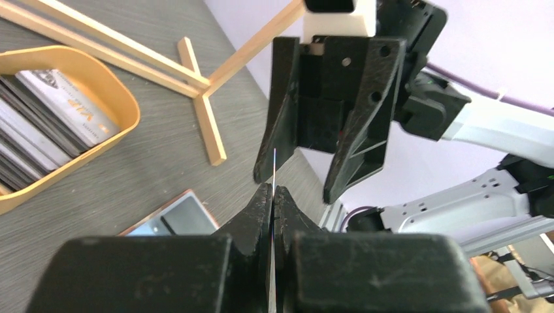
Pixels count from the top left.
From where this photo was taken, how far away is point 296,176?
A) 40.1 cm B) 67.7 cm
B) 67.7 cm
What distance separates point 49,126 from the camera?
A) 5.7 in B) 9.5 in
B) 9.5 in
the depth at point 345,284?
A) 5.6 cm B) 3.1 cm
B) 3.1 cm
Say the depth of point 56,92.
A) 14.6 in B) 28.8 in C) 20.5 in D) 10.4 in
D) 10.4 in
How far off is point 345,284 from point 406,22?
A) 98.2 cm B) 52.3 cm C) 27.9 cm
C) 27.9 cm
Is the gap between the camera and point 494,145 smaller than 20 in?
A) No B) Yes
B) Yes
